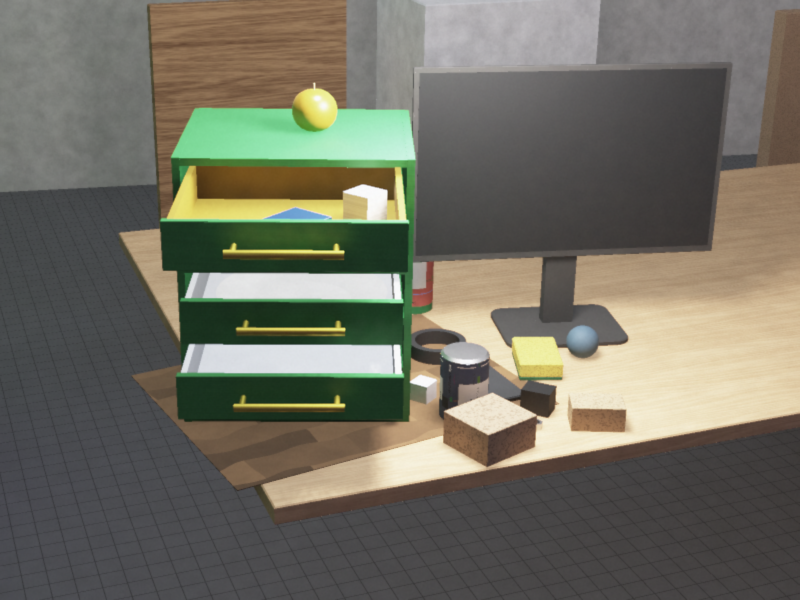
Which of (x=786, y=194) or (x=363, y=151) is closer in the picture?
(x=363, y=151)

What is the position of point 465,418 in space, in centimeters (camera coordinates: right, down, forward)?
(9.5, 17.1, 188.6)

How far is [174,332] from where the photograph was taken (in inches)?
90.30

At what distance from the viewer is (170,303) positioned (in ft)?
7.914

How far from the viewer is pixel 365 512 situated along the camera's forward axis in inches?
121.15

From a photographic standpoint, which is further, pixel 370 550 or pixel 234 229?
pixel 370 550

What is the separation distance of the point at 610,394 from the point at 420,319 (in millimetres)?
473

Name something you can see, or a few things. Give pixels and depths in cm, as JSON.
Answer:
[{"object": "block", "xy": [365, 203], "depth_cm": 178.0}]

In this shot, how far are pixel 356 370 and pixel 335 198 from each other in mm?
256

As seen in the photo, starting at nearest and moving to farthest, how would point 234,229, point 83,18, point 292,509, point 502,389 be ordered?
point 234,229 < point 292,509 < point 502,389 < point 83,18

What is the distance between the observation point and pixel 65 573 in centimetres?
282.4

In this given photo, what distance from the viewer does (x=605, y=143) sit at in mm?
2210

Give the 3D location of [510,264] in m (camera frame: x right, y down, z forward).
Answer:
(0.223, -0.072, 2.635)

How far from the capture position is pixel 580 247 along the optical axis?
7.465 ft

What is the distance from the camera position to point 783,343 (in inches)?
90.11

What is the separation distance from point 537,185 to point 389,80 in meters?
1.915

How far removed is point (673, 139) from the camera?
2226 millimetres

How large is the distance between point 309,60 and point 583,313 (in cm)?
192.1
